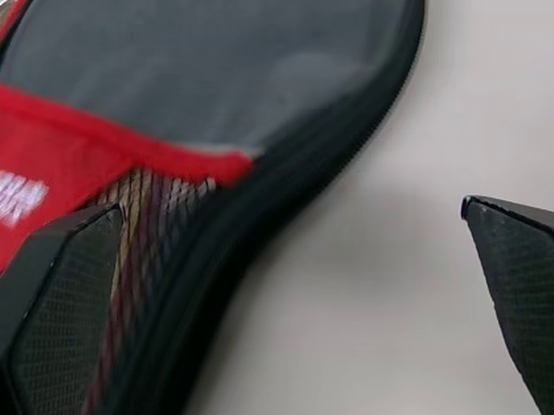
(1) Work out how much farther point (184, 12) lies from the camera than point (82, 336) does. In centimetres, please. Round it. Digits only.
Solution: 14
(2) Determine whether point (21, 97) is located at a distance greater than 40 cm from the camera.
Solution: no
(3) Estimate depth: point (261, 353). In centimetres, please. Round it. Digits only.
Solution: 17
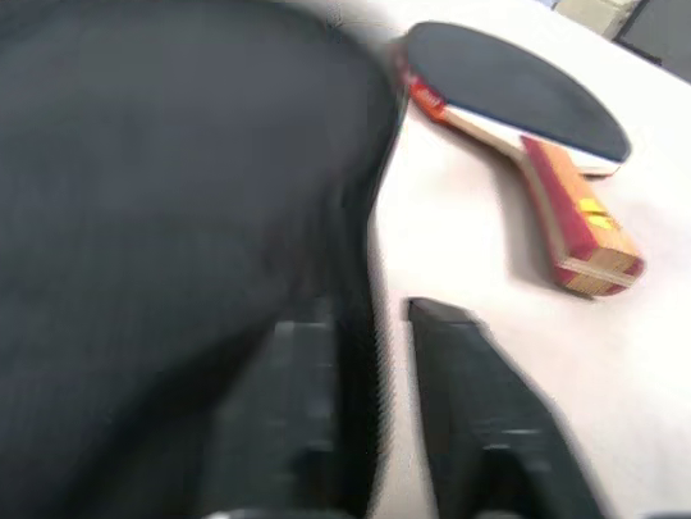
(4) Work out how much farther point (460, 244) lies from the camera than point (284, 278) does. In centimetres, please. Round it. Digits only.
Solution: 11
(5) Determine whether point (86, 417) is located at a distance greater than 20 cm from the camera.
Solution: no
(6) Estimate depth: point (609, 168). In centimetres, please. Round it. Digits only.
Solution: 30
